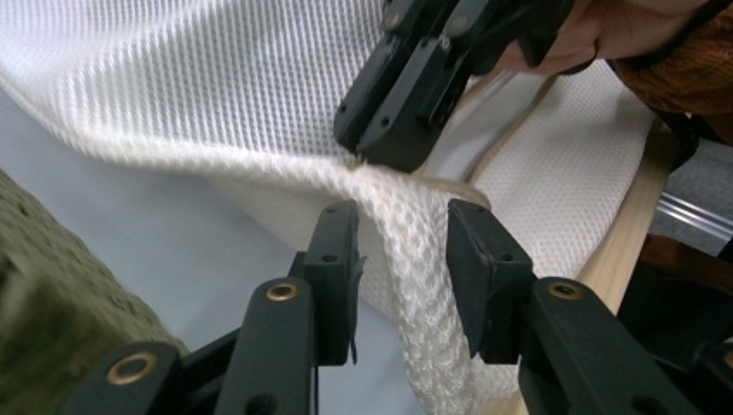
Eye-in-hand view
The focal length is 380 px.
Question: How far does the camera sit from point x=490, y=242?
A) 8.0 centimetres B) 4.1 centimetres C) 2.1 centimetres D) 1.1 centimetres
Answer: A) 8.0 centimetres

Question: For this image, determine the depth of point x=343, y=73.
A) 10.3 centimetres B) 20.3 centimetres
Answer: B) 20.3 centimetres

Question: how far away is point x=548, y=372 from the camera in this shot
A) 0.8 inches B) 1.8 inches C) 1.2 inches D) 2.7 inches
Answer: D) 2.7 inches

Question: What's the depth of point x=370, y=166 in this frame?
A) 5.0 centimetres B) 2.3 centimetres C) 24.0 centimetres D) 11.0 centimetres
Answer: D) 11.0 centimetres

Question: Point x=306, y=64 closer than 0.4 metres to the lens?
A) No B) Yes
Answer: B) Yes

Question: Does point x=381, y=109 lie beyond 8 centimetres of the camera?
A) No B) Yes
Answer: B) Yes

